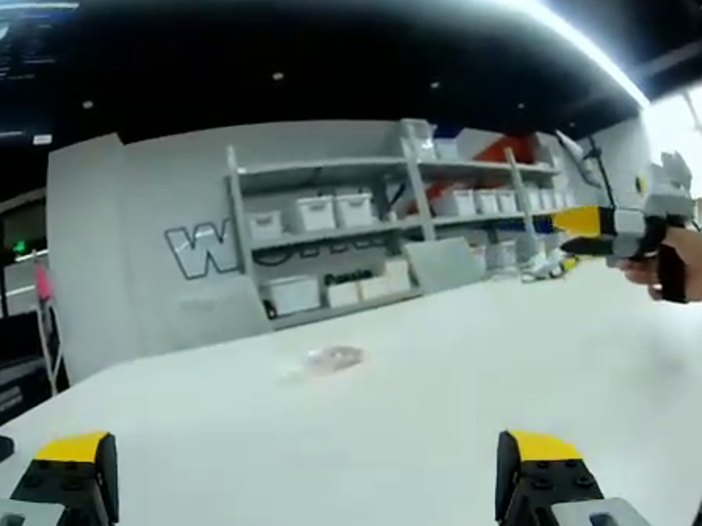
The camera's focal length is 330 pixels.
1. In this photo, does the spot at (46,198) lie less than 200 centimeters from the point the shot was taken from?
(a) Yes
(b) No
b
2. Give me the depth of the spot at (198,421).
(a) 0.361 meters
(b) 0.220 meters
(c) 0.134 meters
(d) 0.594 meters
a
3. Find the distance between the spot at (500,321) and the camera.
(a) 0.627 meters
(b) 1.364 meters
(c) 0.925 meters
a
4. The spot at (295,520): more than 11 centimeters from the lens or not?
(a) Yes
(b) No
a
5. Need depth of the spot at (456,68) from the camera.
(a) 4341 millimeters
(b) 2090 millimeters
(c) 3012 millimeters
c
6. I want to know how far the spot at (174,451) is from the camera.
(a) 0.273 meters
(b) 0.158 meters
a
